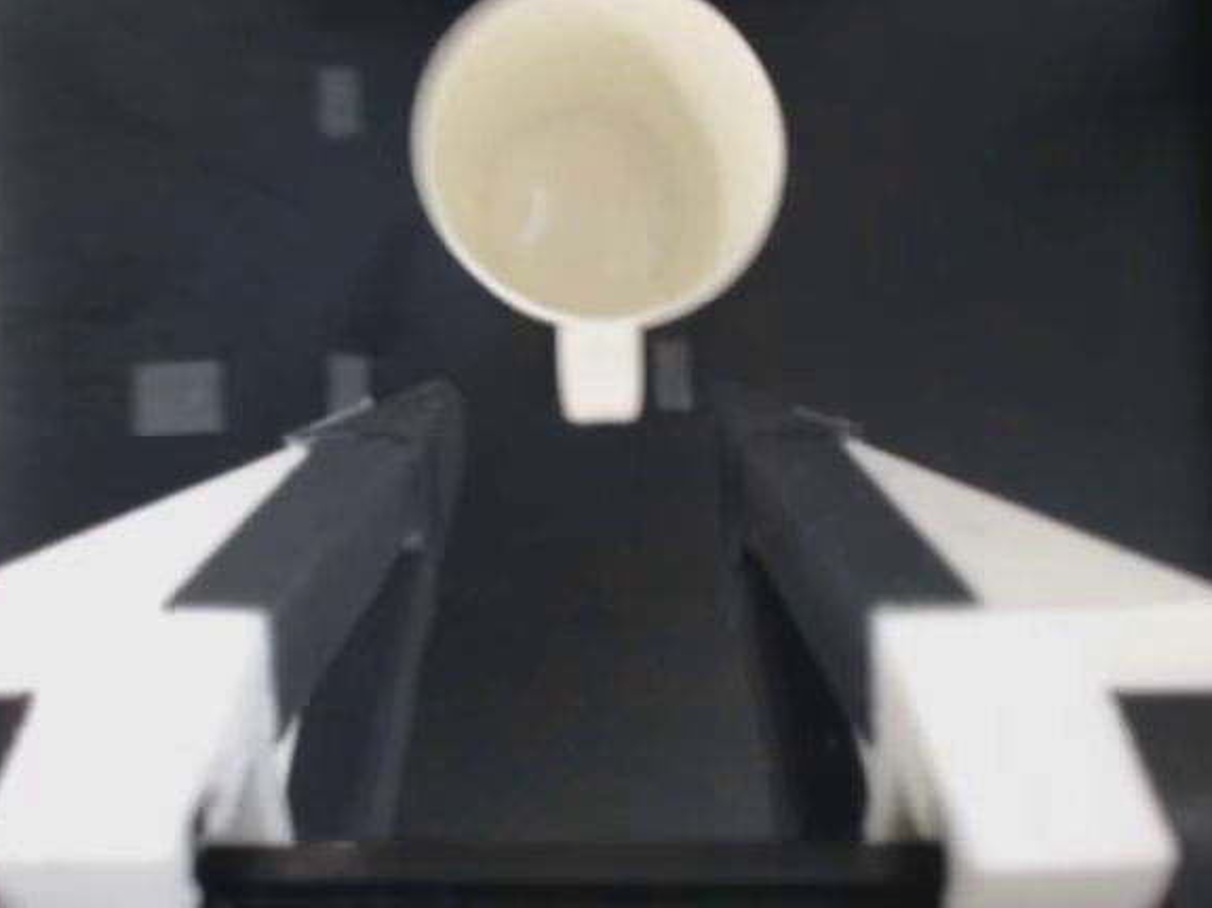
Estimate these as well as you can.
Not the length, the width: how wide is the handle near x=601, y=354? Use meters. My estimate is 0.020 m.
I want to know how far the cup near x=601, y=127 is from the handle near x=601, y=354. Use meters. Approximately 0.100 m.
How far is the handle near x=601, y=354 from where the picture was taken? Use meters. Roughly 0.299 m.
